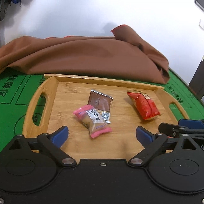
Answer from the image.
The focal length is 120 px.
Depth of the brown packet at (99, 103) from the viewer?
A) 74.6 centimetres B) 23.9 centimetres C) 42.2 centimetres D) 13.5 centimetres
B)
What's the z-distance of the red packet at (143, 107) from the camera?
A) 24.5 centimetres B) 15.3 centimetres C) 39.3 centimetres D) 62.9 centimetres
A)
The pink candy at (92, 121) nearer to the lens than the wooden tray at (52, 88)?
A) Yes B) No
A)
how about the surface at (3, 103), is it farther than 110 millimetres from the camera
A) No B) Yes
B)
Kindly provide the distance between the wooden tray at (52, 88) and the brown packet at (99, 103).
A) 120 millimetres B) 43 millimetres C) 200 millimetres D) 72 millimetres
A)
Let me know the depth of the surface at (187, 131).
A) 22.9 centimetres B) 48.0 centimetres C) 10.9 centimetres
C)
